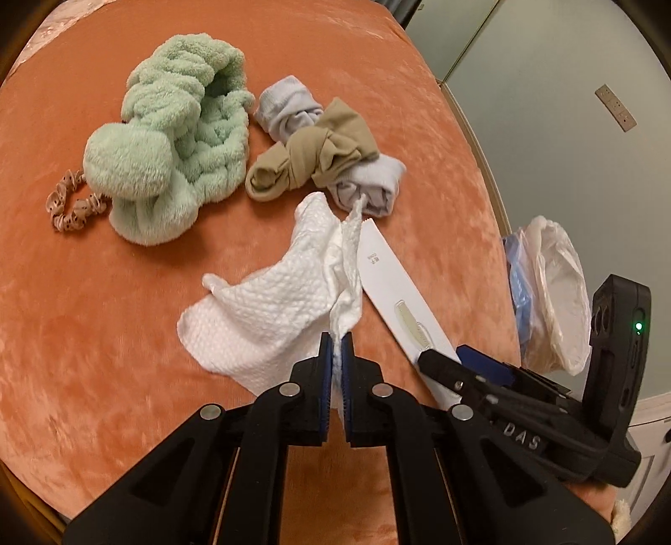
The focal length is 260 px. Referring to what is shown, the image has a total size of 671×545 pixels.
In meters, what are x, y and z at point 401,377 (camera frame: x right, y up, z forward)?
(0.047, -0.077, 0.175)

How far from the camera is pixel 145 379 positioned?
118mm

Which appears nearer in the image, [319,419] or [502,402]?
[319,419]

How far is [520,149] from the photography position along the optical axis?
96.7 centimetres

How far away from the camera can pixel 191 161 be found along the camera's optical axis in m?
0.14

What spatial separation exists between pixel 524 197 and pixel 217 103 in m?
1.32

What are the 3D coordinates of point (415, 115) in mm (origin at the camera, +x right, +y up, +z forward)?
(112, 223, 307)

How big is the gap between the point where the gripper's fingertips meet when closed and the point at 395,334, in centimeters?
6.6

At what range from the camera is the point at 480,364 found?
0.595 feet

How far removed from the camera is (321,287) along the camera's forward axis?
0.12 metres

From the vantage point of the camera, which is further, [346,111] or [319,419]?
[346,111]

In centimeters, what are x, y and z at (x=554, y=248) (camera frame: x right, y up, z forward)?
(39.8, 4.4, 34.6)

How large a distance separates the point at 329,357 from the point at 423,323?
0.11 metres

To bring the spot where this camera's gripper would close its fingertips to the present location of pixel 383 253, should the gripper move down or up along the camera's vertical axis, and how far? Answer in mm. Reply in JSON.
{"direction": "up", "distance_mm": 50}

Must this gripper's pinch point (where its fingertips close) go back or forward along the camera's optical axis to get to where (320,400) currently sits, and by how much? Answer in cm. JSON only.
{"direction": "back", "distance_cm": 5.6}

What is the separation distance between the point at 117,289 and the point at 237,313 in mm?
99

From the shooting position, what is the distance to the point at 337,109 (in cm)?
17.7

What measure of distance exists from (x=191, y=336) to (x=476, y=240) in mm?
283

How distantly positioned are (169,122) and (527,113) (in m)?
1.53

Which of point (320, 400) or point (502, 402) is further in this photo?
point (502, 402)

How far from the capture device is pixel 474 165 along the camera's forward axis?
32.7cm

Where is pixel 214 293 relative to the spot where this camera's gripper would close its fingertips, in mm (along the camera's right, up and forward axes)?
(-68, 23, 1)

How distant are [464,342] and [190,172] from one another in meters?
0.26

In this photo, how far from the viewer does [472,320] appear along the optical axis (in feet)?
0.71

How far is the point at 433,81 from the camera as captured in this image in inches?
16.49

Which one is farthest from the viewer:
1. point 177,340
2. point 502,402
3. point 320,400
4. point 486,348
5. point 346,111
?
point 486,348

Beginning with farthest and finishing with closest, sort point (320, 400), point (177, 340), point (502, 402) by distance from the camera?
point (177, 340)
point (502, 402)
point (320, 400)
